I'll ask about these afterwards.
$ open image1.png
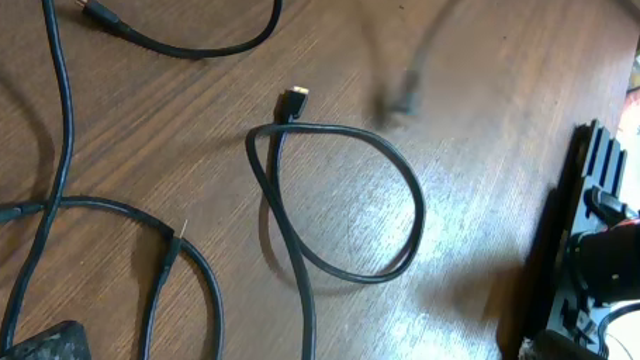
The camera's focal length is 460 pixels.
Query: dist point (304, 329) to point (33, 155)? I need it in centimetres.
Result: 19.7 centimeters.
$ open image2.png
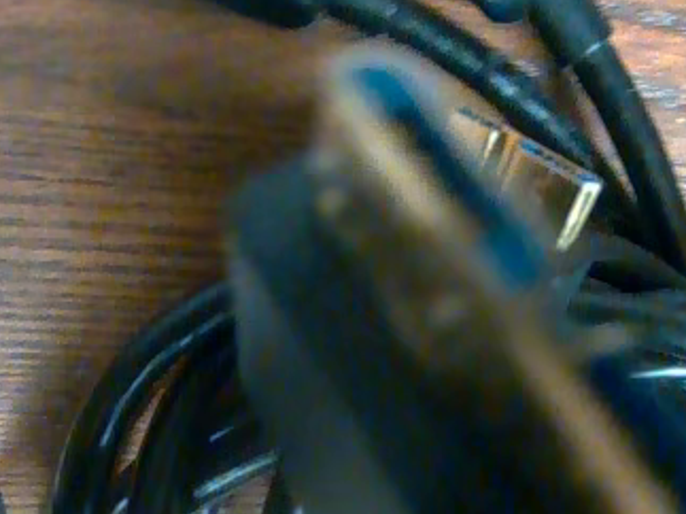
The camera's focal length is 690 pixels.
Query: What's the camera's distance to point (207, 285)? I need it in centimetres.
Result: 9.0 centimeters.
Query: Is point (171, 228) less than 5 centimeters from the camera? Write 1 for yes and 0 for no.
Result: 0
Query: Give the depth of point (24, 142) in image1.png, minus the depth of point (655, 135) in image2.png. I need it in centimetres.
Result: 16.7 centimeters.
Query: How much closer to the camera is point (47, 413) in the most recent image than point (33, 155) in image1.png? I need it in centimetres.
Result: 16.3 centimeters.
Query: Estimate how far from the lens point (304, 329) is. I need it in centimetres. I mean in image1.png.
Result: 30.3 centimeters.
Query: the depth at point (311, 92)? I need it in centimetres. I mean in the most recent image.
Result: 9.4 centimeters.
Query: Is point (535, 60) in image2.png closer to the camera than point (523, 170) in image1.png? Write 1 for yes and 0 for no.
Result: 1
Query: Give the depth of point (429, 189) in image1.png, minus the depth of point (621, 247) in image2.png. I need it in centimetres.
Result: 30.6 centimeters.
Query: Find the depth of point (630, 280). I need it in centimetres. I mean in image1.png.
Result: 36.5 centimeters.
